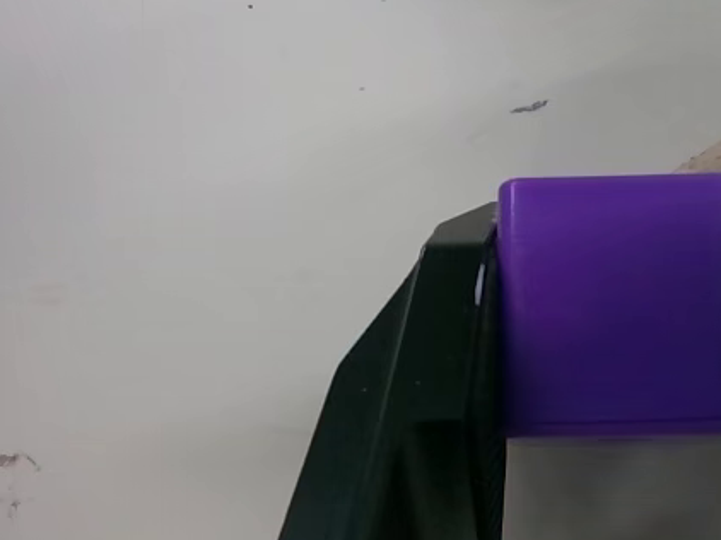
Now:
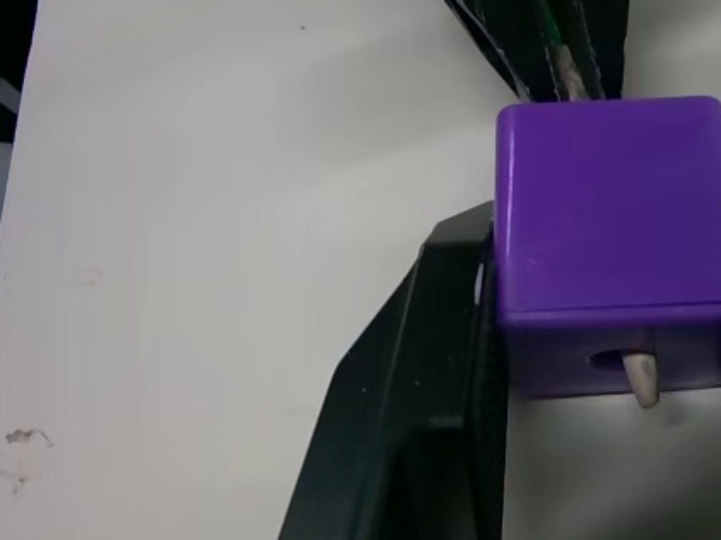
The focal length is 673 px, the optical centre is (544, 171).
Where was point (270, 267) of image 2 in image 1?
[245, 279]
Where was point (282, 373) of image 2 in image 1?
[270, 390]
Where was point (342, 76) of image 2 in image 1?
[301, 63]
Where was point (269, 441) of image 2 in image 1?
[263, 458]
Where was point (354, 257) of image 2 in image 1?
[332, 267]
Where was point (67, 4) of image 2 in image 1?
out of view
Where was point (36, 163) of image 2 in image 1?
out of view
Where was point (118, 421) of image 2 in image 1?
[106, 442]
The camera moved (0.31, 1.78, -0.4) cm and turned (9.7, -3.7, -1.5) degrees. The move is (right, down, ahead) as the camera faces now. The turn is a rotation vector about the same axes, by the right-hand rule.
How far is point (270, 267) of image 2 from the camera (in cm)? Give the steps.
Same point in image 1: (245, 279)
Lens distortion: small
Without the rotation = (245, 279) rotated by (-9.7, 3.7, 1.5) degrees = (280, 388)
Parallax in y = 388 - 267 = 121 px
Pixels from centre = 388 - 171 = 217 px
Depth = (focal length * move down - pixels from centre * move ahead) / parallax = (673 * 1.78 - 217 * (-0.4)) / 121 = (1197.94 - (-86.8)) / 121 = 1284.74 / 121 = 10.6 cm
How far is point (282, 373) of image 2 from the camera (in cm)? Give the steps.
Same point in image 1: (270, 390)
Lens distortion: small
Without the rotation = (270, 390) rotated by (-9.7, 3.7, 1.5) degrees = (295, 510)
Parallax in y = 510 - 373 = 137 px
Pixels from centre = 510 - 171 = 339 px
Depth = (focal length * move down - pixels from centre * move ahead) / parallax = (673 * 1.78 - 339 * (-0.4)) / 137 = (1197.94 - (-135.6)) / 137 = 1333.54 / 137 = 9.7 cm
